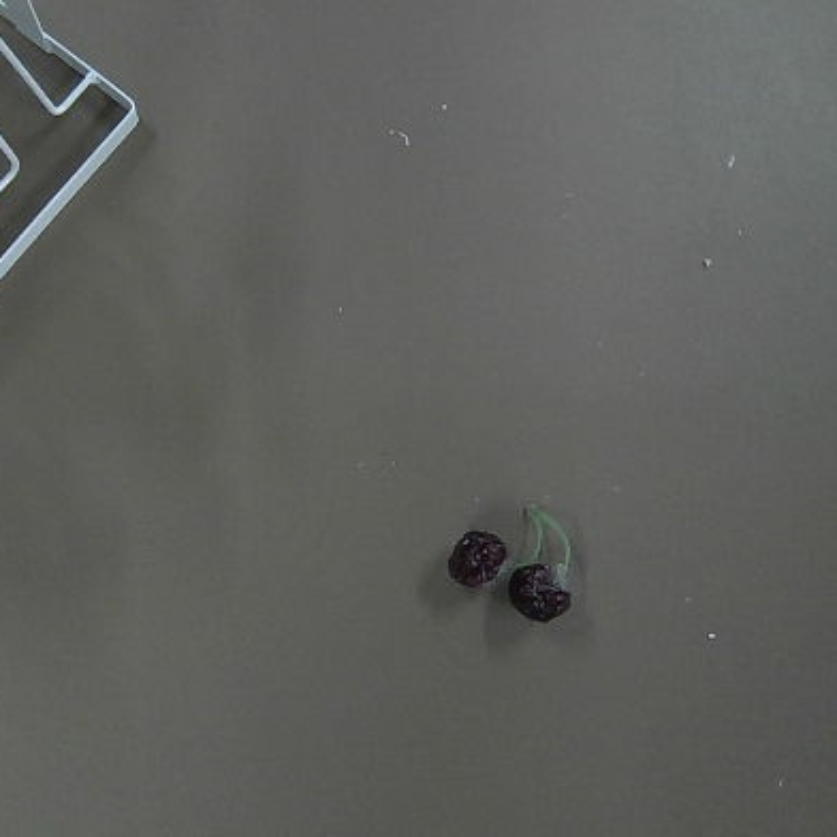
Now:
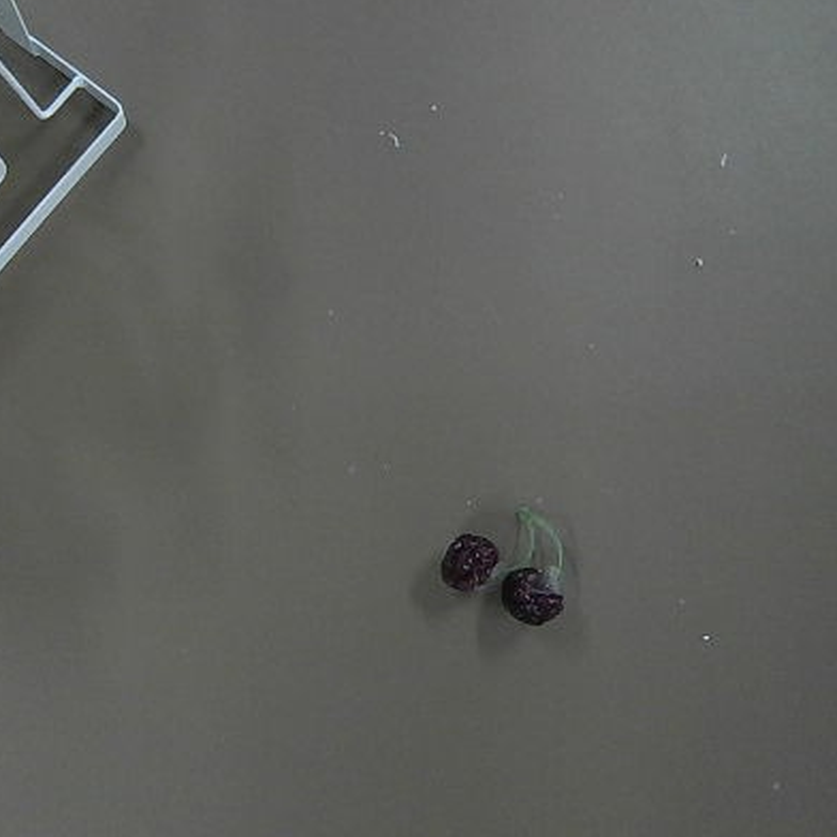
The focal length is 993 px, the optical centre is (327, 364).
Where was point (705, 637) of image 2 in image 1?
[711, 635]
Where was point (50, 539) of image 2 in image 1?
[60, 532]
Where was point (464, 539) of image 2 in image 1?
[472, 535]
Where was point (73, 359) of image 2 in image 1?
[84, 354]
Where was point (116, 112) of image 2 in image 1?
[128, 109]
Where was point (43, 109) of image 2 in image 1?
[56, 105]
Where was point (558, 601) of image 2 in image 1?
[565, 597]
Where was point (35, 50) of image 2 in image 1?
[48, 47]
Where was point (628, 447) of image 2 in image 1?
[635, 445]
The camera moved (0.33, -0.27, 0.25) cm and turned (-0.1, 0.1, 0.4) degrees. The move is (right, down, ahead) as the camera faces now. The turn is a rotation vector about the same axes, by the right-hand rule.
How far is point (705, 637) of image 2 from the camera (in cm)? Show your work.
In image 1: (711, 635)
Lens distortion: small
With the camera's turn undone = (711, 635) rotated by (0.1, -0.1, -0.4) degrees = (711, 630)
Disparity in y = 630 - 637 = -7 px, too small to triangulate
Depth by eye: about 45.0 cm
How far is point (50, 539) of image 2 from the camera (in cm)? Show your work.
In image 1: (60, 532)
Lens distortion: small
With the camera's turn undone = (60, 532) rotated by (0.1, -0.1, -0.4) degrees = (59, 532)
Disparity in x = 59 - 50 = 9 px, too small to triangulate
Depth by eye: about 43.3 cm
